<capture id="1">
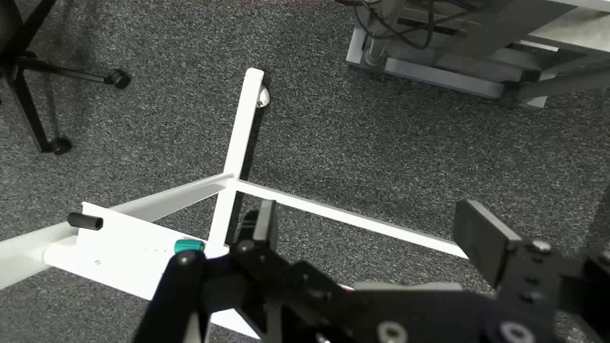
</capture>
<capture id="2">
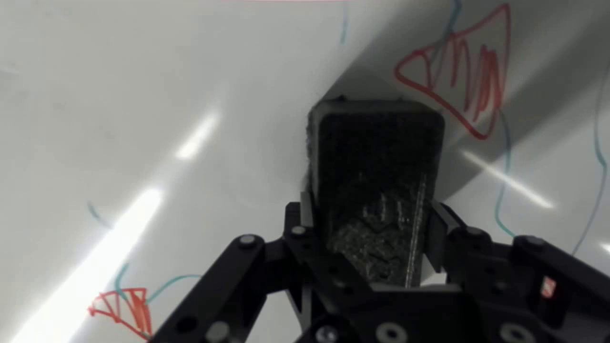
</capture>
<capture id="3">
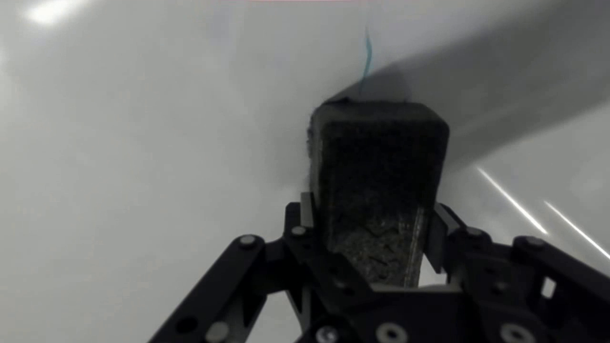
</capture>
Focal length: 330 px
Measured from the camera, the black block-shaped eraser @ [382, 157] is 4.9in away.
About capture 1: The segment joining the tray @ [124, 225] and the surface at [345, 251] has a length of 34.9in.
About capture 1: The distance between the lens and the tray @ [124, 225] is 17.0in.
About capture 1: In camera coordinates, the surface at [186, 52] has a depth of 47.0in.
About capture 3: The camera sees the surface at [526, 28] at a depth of 5.3in.
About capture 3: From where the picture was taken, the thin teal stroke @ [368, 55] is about 5.3in away.
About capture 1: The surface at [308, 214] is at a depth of 47.2in.
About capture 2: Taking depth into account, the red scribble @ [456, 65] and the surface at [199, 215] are 5.6in apart.
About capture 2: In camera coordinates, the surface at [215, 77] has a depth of 5.6in.
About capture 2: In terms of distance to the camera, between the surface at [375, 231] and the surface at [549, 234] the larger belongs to the surface at [549, 234].
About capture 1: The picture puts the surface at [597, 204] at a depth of 41.3in.
